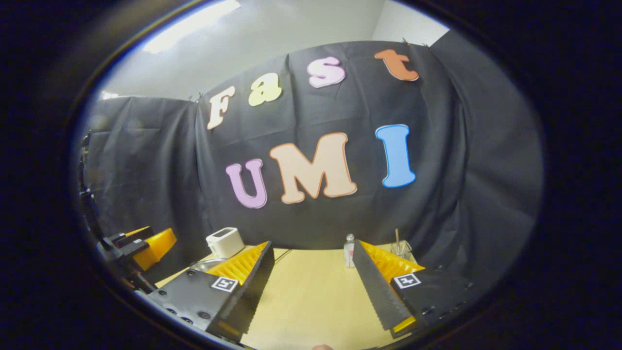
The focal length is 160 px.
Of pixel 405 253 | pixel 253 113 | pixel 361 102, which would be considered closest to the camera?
pixel 405 253

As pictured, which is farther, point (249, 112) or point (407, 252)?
point (249, 112)

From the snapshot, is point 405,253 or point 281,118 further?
point 281,118

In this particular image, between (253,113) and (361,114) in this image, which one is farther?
(253,113)

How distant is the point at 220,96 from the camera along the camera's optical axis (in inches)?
32.22

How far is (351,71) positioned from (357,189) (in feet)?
2.233

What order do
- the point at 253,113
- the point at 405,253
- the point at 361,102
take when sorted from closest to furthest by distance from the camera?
the point at 405,253 < the point at 361,102 < the point at 253,113

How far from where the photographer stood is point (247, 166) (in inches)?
31.76

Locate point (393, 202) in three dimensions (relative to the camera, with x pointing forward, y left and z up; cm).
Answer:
(67.2, -39.0, -13.1)

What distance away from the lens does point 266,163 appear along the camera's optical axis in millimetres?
781

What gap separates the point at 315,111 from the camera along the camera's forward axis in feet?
2.236

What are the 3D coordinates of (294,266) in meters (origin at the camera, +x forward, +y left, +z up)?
(0.606, 0.078, -0.452)

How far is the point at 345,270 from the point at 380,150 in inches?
23.83

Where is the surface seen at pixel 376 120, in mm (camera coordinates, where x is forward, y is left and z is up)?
(621, -293, 300)

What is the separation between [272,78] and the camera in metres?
0.711

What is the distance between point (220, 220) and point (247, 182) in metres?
0.405

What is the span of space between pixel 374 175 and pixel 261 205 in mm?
611

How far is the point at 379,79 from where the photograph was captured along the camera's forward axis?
0.570 m

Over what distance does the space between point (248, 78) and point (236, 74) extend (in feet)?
0.506

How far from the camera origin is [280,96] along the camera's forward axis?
0.721 metres

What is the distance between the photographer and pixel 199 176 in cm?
90.4

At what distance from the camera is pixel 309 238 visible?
0.777 m

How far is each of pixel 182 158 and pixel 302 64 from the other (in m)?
1.127
